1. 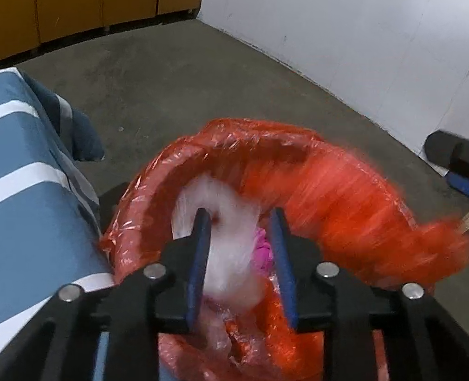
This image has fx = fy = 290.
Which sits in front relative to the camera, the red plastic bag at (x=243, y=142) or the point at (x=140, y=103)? The red plastic bag at (x=243, y=142).
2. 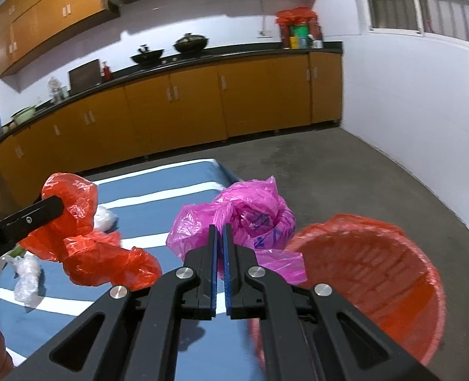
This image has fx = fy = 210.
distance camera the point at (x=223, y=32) Approximately 168.9 cm.
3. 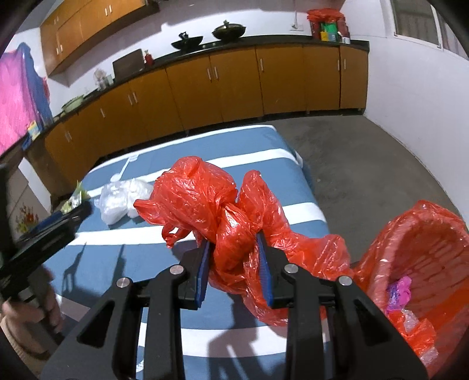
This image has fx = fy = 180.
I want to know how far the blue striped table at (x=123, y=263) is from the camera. Approximately 18.7 cm.
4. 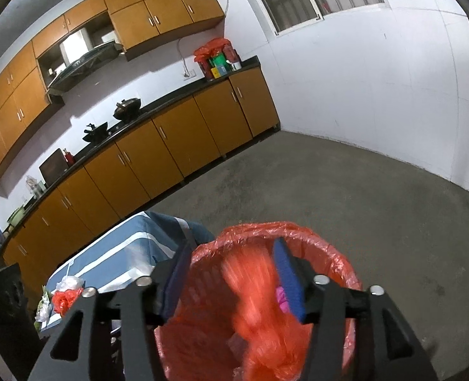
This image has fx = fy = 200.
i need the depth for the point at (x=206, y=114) Approximately 168.3 cm.
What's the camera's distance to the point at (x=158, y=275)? Approximately 8.9 cm.
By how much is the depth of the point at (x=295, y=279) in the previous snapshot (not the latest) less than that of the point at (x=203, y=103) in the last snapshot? 156.6 cm.
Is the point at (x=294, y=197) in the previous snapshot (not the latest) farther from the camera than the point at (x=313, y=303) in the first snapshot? Yes.
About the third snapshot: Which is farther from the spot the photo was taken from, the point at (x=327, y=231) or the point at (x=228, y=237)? The point at (x=327, y=231).
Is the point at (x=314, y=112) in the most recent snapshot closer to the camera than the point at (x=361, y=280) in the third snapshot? No.
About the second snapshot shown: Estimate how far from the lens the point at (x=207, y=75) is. Approximately 145.1 cm.
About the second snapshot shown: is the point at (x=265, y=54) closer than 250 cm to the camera Yes.
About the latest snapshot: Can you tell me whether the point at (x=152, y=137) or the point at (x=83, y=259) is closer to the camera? The point at (x=83, y=259).
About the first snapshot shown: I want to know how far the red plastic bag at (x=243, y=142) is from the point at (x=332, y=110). Approximately 117.6 cm.
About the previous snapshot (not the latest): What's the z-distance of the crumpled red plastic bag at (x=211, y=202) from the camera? Approximately 10.9 cm.
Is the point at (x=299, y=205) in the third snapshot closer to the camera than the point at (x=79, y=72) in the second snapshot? Yes.
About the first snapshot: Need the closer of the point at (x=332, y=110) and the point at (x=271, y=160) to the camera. The point at (x=271, y=160).
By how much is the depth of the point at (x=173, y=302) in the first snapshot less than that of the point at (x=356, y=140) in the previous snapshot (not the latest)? 108.1 cm.
